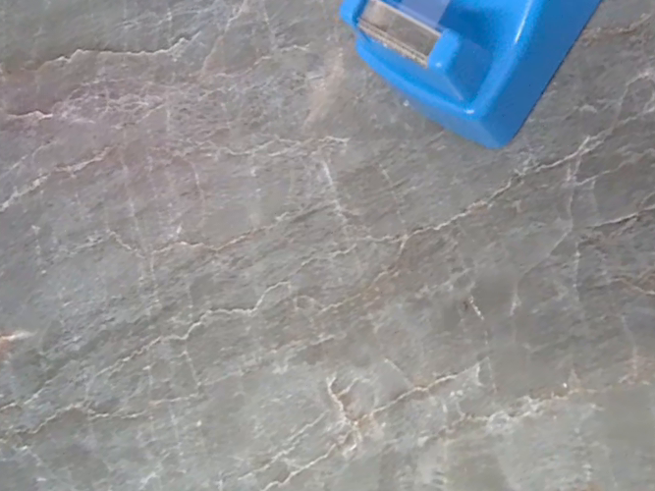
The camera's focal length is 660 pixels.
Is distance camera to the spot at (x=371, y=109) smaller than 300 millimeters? yes
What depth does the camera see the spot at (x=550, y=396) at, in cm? Around 18.3 centimeters.
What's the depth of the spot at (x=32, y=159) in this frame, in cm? It's roughly 29.8 centimeters from the lens.
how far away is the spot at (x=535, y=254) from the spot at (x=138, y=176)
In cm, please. Somewhere around 15.3 centimeters.
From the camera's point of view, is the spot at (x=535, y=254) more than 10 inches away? no
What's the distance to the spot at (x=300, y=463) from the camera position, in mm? I'd estimate 222 millimeters.
